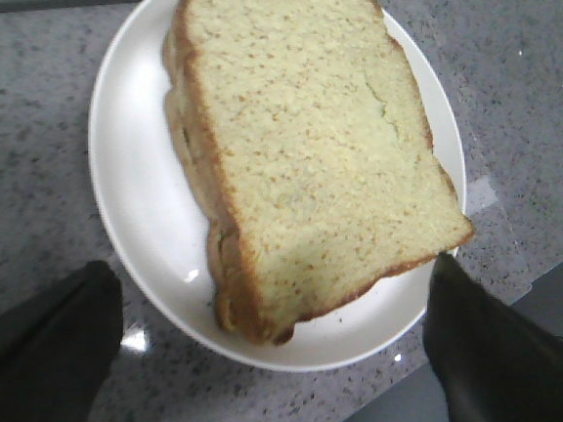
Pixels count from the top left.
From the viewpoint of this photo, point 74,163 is 18.4 centimeters away.
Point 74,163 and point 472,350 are 15.5 centimeters apart.
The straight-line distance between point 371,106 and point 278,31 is 4.9 centimeters.
